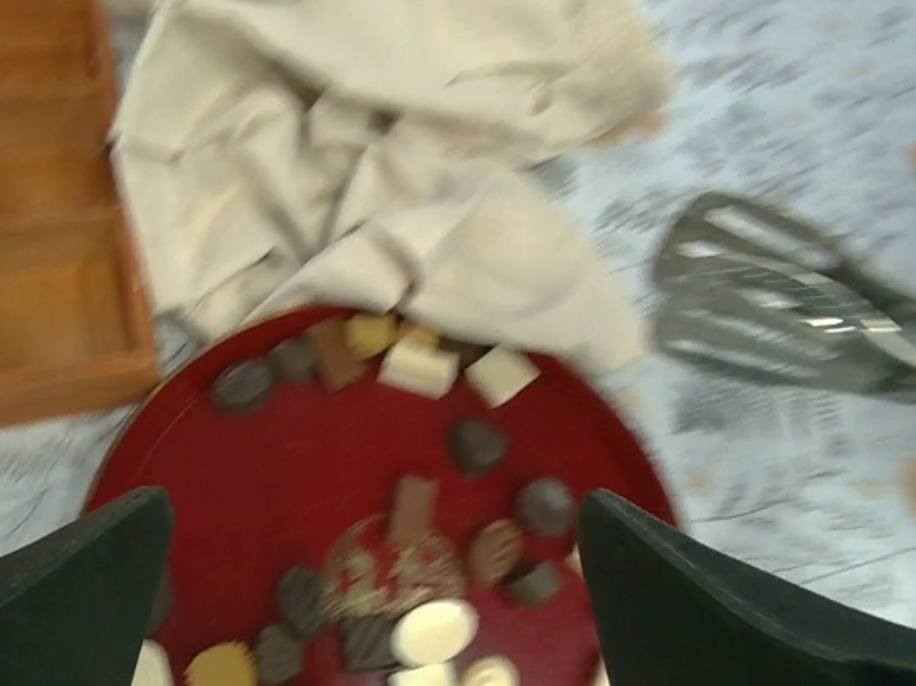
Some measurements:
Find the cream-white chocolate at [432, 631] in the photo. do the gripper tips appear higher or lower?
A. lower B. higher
B
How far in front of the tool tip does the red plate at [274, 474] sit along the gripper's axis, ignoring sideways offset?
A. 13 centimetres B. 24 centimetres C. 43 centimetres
A
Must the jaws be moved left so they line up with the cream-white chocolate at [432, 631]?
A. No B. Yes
A
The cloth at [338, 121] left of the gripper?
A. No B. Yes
B
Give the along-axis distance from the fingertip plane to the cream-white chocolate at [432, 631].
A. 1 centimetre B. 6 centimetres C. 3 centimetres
B
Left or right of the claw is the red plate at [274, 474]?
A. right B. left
B
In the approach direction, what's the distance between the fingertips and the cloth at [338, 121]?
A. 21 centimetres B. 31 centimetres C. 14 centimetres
B
